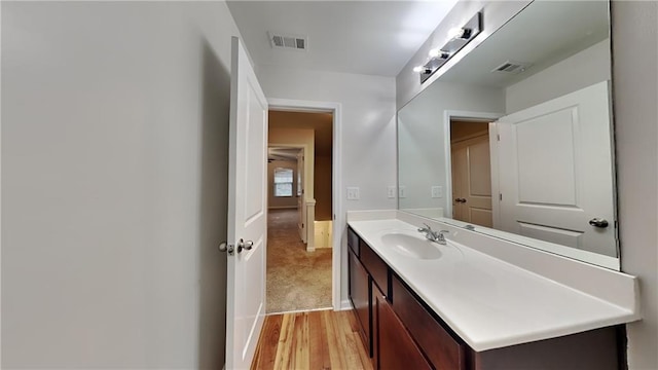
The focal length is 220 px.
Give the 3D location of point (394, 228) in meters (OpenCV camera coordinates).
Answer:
(0.53, 0.36, 1.76)

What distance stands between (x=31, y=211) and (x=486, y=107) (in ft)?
5.77

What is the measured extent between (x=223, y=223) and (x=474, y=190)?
1.58 meters

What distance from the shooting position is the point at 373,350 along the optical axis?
1.29 metres

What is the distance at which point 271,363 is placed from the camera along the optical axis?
4.62 ft

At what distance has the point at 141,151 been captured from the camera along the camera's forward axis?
2.14ft

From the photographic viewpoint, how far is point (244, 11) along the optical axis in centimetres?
135

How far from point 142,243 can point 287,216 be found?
6946mm

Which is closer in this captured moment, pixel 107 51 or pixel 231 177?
pixel 107 51

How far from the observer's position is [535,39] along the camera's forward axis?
0.98 m

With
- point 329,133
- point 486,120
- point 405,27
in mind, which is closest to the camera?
point 486,120

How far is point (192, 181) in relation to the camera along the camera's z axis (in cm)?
97

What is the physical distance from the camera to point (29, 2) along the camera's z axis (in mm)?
409

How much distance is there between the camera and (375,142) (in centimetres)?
209

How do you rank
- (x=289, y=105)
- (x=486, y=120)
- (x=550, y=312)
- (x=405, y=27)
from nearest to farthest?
(x=550, y=312) < (x=486, y=120) < (x=405, y=27) < (x=289, y=105)

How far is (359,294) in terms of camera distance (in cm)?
163

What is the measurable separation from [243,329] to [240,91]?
1.28 metres

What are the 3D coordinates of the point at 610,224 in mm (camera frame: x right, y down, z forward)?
(946, 133, 724)

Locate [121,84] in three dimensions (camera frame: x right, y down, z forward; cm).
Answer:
(-57, -27, 59)

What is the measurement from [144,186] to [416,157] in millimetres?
1883

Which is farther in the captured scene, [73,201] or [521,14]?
[521,14]

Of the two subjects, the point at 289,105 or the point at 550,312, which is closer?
the point at 550,312

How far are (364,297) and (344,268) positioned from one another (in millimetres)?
560
